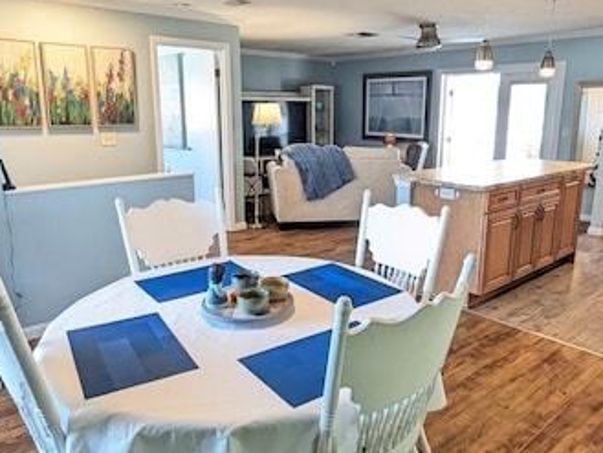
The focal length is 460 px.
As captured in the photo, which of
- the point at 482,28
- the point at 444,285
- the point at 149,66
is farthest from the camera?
the point at 482,28

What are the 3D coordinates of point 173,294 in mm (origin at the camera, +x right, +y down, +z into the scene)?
(-453, 234, 1666)

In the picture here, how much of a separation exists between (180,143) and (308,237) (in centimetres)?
208

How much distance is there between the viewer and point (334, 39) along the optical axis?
617cm

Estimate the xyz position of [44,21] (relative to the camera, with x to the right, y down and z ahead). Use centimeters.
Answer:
(-209, -168, 370)

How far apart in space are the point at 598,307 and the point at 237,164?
3.69 meters

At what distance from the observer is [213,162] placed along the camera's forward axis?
17.0 feet

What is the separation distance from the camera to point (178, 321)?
4.78 feet

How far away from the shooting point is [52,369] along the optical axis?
1.22 m

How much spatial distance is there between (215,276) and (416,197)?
2.37 metres

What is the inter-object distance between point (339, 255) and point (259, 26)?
285 cm

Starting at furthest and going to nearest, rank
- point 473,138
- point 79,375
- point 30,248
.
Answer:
point 473,138 → point 30,248 → point 79,375

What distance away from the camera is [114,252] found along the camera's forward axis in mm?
3199

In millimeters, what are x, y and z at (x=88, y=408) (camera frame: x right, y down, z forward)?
(-468, 396, 1059)

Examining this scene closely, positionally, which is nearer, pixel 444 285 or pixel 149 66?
pixel 444 285

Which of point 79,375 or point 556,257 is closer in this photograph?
point 79,375

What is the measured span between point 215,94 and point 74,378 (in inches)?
166

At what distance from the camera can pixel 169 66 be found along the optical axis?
5.72m

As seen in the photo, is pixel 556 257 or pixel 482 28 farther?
pixel 482 28

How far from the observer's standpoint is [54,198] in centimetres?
286

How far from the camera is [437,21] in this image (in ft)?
15.6

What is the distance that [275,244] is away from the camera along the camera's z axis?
4.90 metres

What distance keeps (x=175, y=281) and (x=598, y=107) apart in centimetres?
586
